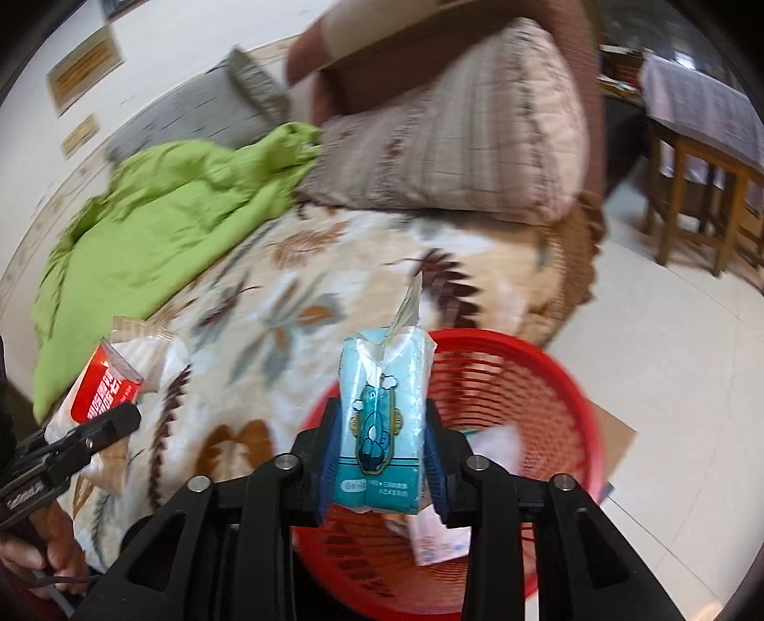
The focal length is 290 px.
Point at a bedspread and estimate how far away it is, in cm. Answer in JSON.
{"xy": [263, 324], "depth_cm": 35.4}
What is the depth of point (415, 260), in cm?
32.7
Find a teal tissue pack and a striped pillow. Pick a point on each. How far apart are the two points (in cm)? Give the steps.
Teal tissue pack: at (386, 365), depth ≈ 11.5 cm
Striped pillow: at (494, 139), depth ≈ 25.7 cm
Difference across the image ≈ 26.0 cm
Depth difference = 25.7 − 11.5 = 14.2 cm
Straight-line distance = √(difference across the image² + depth difference²) = √(26.0² + 14.2²) = 29.6 cm
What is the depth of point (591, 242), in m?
0.345
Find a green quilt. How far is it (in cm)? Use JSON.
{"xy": [176, 206], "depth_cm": 62.4}
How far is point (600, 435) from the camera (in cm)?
12.7
